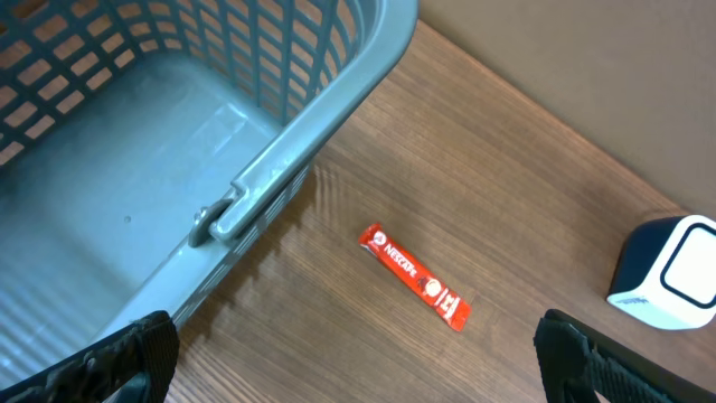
How far past the fingertips, in the pointing direction, is the slim red foil snack stick at (396,259)?
A: 0.28 m B: 0.54 m
A: 0.28 m

By how much should the gripper move forward to bring its tips level with the basket at (177,100)?
A: 1.17 m B: 0.63 m C: 0.18 m D: 0.34 m
D: 0.34 m

Side of the basket at (177,100) with respect to the end effector: left or right?
A: right B: left
B: left

